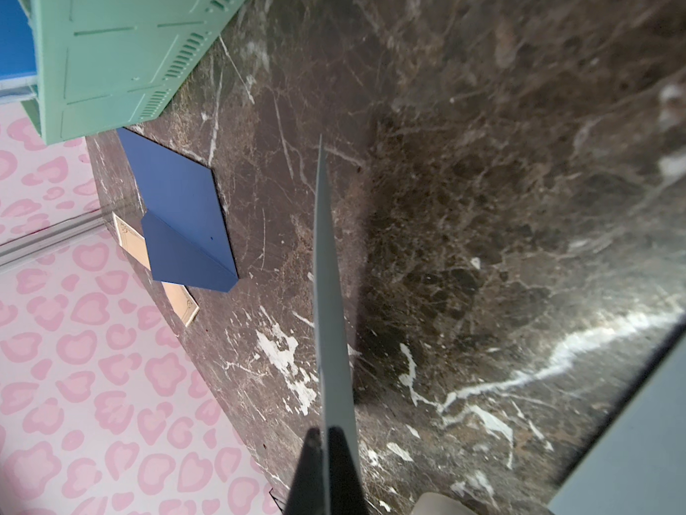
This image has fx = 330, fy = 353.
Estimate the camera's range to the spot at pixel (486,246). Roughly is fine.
14 centimeters.
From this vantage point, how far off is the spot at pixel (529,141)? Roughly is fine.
11 centimeters.
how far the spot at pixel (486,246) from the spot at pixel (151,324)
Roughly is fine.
82 centimeters.
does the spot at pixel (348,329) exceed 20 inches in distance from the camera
No.
